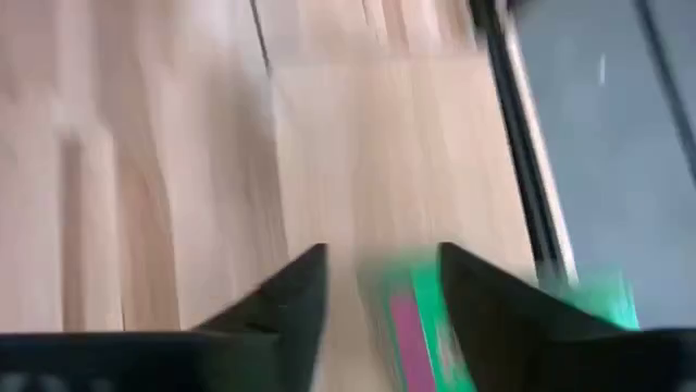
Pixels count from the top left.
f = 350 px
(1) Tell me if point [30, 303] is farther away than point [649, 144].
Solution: no
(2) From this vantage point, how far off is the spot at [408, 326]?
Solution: 10.4 inches
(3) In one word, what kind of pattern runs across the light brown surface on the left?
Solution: Woodgrain
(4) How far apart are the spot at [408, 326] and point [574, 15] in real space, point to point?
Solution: 70.1 inches
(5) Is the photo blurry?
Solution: Yes, it is.
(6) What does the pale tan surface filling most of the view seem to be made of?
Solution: It seems to be made of wood or a wood-look laminate.
